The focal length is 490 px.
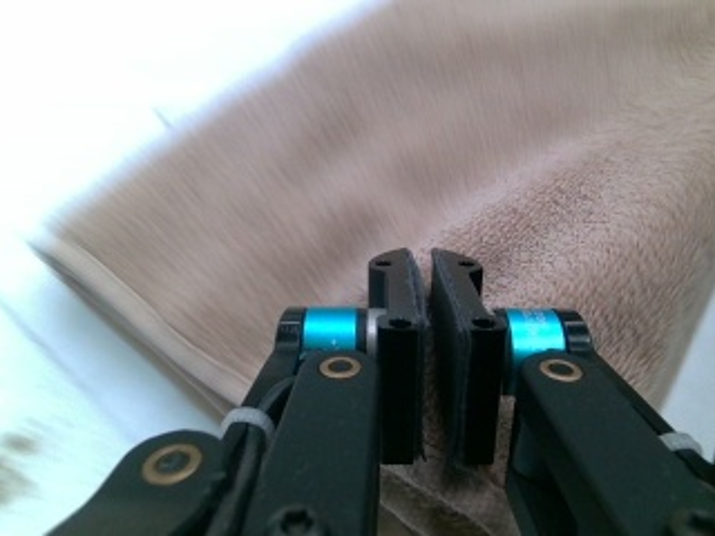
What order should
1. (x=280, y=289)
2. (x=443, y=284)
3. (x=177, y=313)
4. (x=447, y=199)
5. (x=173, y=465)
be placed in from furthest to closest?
(x=447, y=199), (x=280, y=289), (x=177, y=313), (x=443, y=284), (x=173, y=465)

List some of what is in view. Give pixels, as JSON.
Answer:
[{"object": "towel", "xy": [573, 146]}]

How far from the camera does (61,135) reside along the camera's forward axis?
0.720 feet

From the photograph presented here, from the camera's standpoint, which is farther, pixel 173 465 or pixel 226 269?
pixel 226 269

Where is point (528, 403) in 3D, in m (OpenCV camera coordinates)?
(0.025, 0.019, 0.069)

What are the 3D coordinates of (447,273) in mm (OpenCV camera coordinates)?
(19, 1, 103)

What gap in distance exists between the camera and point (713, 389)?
0.152 m

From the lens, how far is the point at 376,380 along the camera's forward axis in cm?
6.9

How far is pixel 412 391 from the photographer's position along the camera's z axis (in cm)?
8.3

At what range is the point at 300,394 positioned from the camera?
0.218 ft

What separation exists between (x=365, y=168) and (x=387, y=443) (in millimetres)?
114

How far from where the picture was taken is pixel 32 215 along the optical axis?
19.1 centimetres

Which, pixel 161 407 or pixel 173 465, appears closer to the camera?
pixel 173 465

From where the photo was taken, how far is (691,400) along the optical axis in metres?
0.149

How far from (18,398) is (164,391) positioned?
0.043m

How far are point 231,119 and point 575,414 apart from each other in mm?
149

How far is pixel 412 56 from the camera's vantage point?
0.189m

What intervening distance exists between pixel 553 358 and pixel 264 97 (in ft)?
0.464
